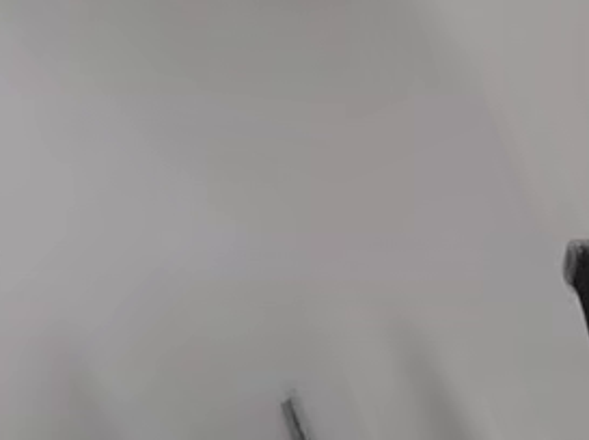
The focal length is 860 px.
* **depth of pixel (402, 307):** 20.6 cm
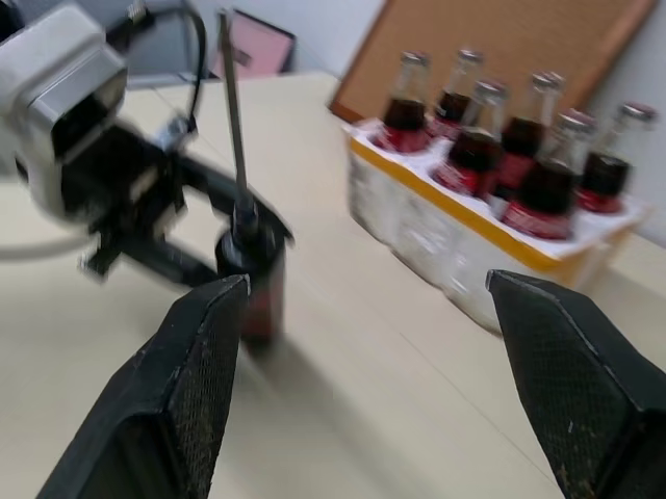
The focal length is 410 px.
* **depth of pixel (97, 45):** 14.8 cm
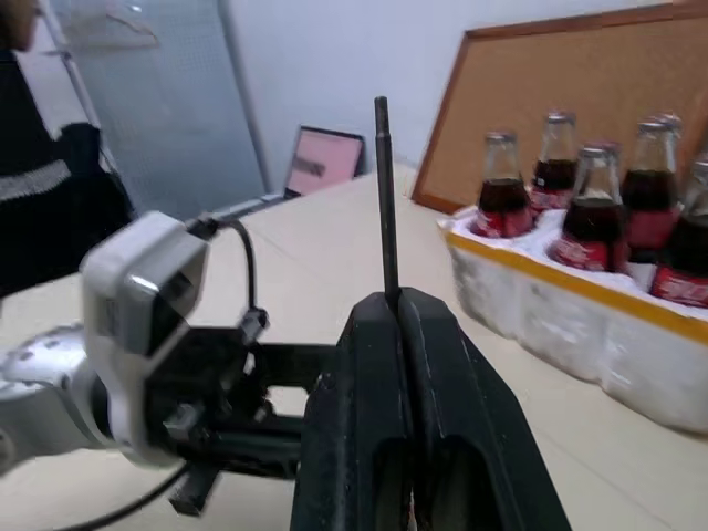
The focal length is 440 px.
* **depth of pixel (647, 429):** 31.4 cm
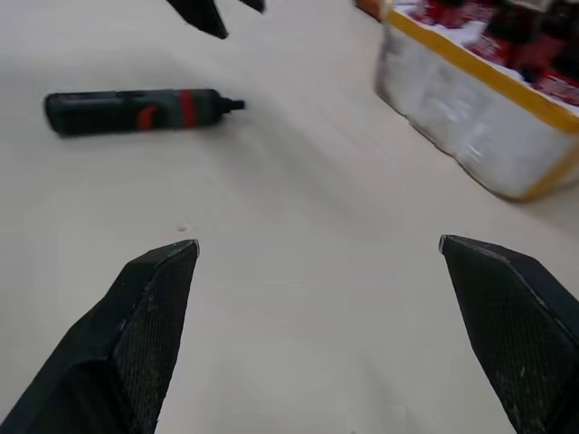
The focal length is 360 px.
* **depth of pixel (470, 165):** 36.3 cm
